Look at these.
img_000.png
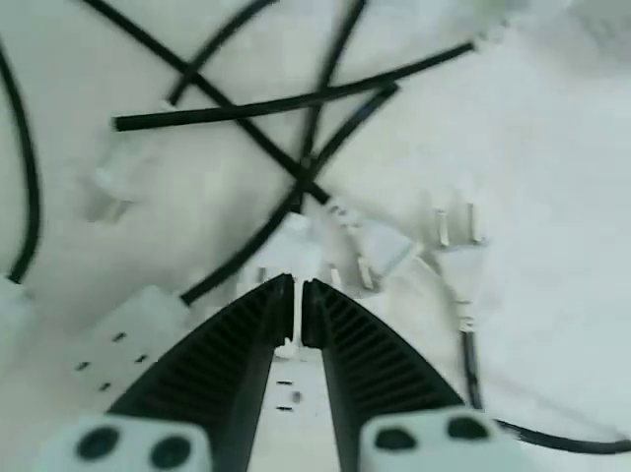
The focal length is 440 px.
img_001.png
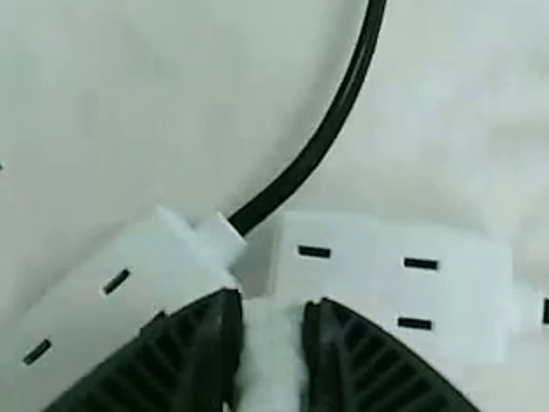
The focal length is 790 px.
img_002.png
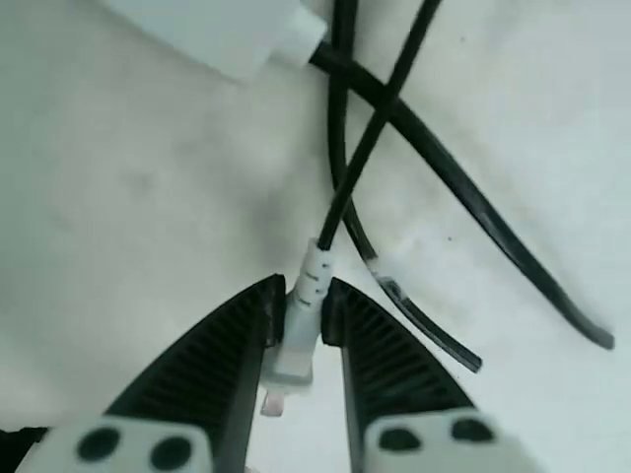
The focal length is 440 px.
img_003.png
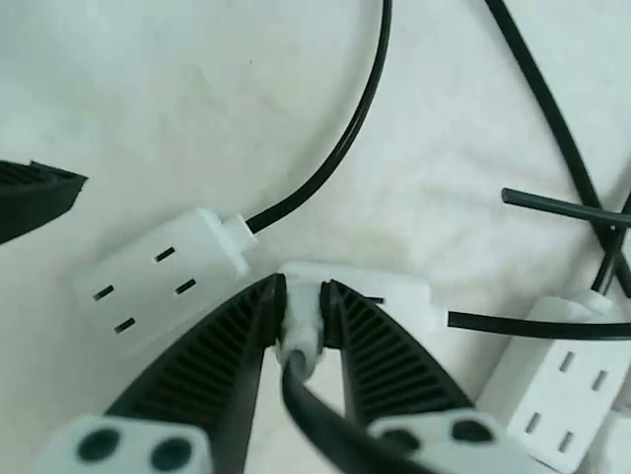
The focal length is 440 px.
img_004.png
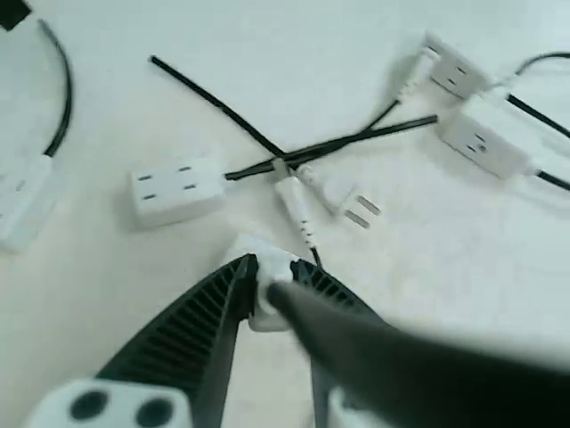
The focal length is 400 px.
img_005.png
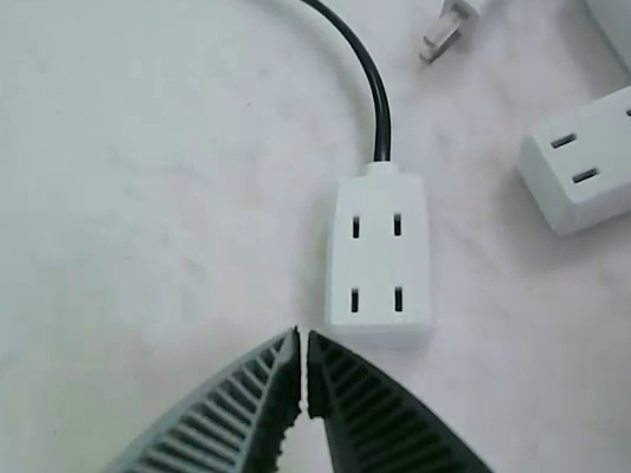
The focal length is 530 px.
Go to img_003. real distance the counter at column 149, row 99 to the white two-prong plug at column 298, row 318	95 mm
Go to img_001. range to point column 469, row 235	171 mm
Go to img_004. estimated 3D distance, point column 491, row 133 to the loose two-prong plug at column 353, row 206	91 mm
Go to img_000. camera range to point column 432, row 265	183 mm
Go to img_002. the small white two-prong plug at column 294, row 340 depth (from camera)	126 mm
